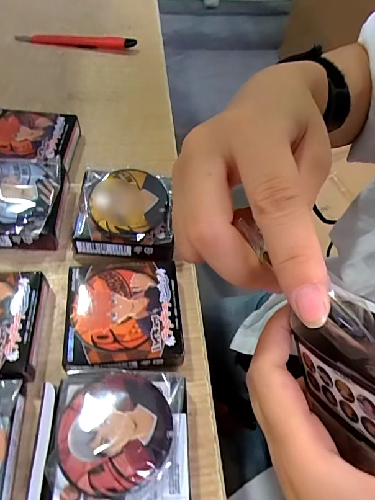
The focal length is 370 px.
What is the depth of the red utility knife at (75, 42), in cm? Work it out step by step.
Edges: (16, 40), (137, 44)
Real size parallel to the image plane ≈ 14.4 cm
Size in the image = √((137 - 16)² + (44 - 40)²) = 121 px
Distance = focal length × real size / size in the image = 370 × 14.4 / 121 = 44.0 cm
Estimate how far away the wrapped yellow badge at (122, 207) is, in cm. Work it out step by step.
Edges: (78, 206), (171, 206)
Real size parallel to the image plane ≈ 6.7 cm
Size in the image = 171 - 78 = 93 px
Distance = focal length × real size / size in the image = 370 × 6.7 / 93 = 26.7 cm
